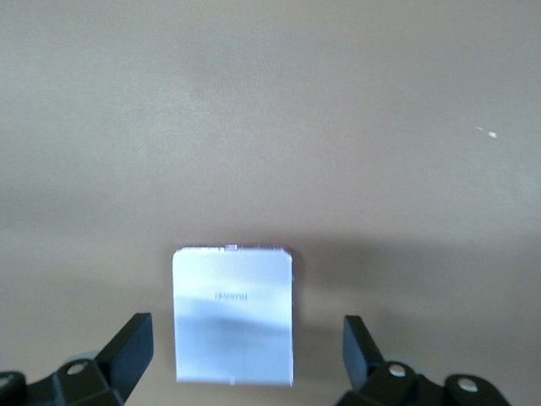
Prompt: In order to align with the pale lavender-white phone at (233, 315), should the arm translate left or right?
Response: That's left.

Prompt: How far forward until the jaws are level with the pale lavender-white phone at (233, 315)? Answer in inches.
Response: It's 1.3in.

